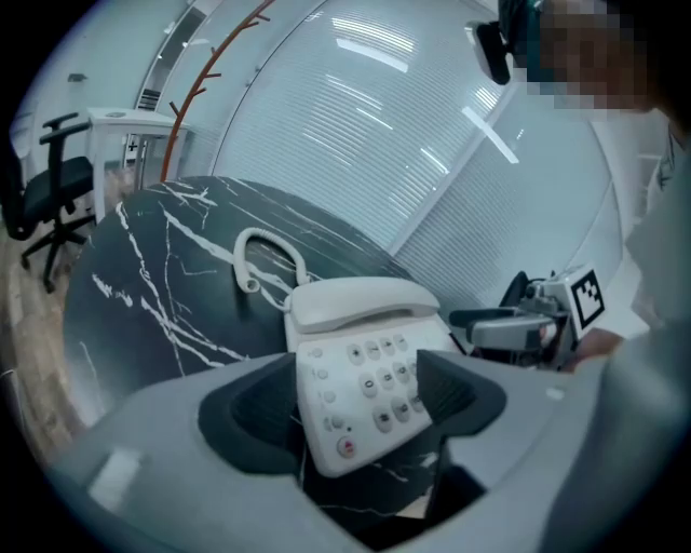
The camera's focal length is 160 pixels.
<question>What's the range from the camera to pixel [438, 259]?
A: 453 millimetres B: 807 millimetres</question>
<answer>B</answer>
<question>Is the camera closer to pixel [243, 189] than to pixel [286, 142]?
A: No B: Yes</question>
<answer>B</answer>
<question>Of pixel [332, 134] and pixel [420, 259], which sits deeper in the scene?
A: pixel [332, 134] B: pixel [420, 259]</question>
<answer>B</answer>
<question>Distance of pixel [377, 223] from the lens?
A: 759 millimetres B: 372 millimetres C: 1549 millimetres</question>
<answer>A</answer>
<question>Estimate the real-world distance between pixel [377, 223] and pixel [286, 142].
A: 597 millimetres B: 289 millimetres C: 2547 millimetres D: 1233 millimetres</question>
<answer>A</answer>
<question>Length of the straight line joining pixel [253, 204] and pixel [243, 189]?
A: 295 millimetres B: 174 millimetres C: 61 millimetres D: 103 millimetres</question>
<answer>D</answer>
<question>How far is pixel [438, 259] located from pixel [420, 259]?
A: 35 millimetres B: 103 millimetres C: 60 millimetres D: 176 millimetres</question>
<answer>B</answer>
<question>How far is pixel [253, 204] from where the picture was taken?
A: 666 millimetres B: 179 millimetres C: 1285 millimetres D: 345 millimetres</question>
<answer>D</answer>
